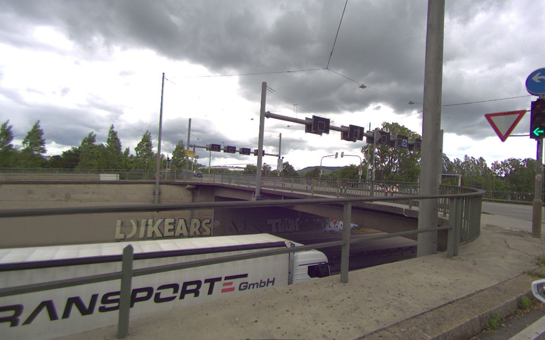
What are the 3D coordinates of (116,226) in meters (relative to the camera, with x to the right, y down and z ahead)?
(-16.58, 5.46, 29.30)

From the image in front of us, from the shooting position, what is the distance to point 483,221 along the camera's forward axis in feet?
26.1

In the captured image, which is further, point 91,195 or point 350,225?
point 350,225

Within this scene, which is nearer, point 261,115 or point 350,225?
point 261,115

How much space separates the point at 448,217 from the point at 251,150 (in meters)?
52.9

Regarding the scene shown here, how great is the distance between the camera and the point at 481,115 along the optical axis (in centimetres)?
737

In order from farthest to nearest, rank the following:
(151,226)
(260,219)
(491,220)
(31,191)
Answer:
(260,219) → (151,226) → (31,191) → (491,220)

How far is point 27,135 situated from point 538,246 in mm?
47129

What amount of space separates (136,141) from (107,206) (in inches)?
594

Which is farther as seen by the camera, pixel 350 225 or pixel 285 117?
pixel 350 225

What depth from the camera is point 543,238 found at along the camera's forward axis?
20.8 feet

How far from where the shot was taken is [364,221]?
14.5m

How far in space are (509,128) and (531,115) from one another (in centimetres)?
58

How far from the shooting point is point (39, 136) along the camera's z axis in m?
35.3

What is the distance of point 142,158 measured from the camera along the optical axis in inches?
1583

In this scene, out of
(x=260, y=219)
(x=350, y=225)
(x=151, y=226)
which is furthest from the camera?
(x=350, y=225)

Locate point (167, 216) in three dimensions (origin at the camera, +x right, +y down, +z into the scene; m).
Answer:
(-12.23, 4.86, 31.85)

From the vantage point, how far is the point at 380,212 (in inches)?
536

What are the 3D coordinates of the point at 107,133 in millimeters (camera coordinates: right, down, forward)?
(-26451, -5890, 44259)

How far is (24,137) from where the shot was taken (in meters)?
34.8

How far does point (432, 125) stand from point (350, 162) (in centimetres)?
6847

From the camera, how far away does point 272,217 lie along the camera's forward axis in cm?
3882

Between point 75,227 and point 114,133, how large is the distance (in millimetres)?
21318
